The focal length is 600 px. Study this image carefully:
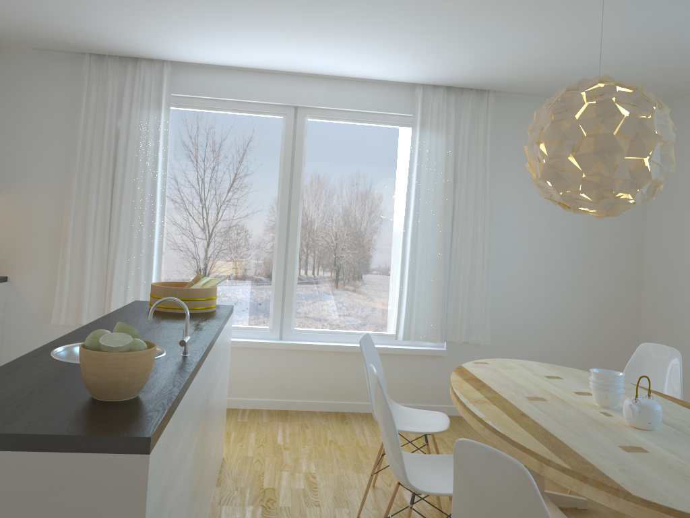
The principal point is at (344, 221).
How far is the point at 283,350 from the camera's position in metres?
4.81

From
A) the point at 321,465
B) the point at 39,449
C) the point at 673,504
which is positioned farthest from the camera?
the point at 321,465

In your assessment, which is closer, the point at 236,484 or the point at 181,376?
the point at 181,376

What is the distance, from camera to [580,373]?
3454 millimetres

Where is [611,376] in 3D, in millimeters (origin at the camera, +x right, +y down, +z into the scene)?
(1207, 703, 2701)

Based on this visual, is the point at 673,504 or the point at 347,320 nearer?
the point at 673,504

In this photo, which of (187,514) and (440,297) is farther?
(440,297)

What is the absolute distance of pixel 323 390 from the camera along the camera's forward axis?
4838 mm

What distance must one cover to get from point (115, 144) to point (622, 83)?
3.65 m

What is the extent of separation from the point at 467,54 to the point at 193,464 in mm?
3046

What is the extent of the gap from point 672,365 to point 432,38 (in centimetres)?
243

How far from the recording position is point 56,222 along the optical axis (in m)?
4.64

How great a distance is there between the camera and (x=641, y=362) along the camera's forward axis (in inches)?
144

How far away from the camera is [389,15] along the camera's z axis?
11.2 feet

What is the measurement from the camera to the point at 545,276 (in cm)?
505

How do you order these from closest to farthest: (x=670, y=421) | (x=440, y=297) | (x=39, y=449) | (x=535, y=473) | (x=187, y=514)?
(x=39, y=449) < (x=187, y=514) < (x=670, y=421) < (x=535, y=473) < (x=440, y=297)

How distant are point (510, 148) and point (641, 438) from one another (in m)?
3.10

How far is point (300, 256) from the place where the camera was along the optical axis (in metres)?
4.93

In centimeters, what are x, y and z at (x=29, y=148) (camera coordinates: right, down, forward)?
(-245, -57, 462)

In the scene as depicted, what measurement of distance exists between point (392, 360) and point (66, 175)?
9.78 ft

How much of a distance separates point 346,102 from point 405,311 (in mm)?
1768

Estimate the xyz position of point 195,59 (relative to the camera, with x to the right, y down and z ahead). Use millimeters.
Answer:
(-1151, -1240, 4580)

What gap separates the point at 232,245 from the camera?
4867mm
